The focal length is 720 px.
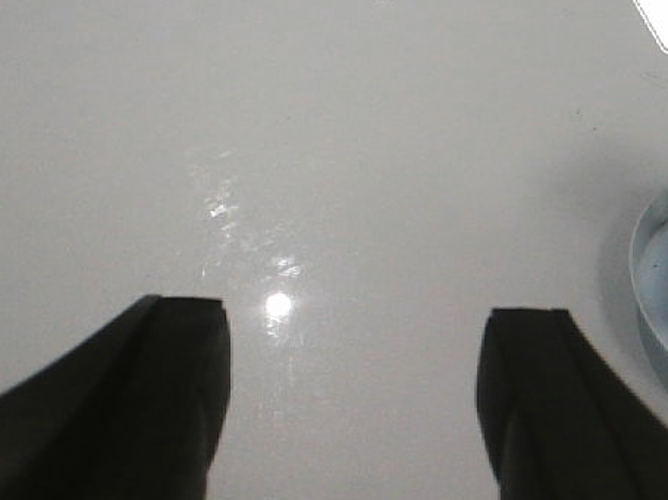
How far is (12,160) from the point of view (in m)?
0.539

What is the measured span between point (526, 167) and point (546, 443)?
437 millimetres

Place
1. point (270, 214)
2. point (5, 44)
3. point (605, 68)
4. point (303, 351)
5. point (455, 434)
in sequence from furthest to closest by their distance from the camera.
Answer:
point (5, 44)
point (605, 68)
point (270, 214)
point (303, 351)
point (455, 434)

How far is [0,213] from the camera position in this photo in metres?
0.512

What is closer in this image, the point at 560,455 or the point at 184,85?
the point at 560,455

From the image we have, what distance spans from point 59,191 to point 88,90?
103 millimetres

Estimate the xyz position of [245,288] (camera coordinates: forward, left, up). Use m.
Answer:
(0.463, 0.056, -0.024)

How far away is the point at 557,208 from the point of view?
18.88 inches

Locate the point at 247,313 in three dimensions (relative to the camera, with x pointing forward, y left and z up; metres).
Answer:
(0.453, 0.053, -0.039)

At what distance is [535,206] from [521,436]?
409 millimetres

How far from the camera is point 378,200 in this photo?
19.46 inches

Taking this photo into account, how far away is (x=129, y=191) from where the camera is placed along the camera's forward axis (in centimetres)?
51.4

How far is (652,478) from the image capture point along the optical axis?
7.9 centimetres

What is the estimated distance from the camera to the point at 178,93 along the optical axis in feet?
1.859

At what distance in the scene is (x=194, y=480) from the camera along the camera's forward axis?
0.096 m

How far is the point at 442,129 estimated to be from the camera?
0.526 meters

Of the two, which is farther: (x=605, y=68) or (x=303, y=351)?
(x=605, y=68)

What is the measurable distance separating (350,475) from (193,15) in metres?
0.416

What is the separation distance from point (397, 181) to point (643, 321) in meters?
0.182

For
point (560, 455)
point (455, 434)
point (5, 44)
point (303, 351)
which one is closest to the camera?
point (560, 455)

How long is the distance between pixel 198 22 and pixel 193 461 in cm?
57.4

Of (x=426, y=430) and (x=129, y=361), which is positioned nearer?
(x=129, y=361)

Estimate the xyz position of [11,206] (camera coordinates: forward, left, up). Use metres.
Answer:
(0.514, 0.225, 0.032)
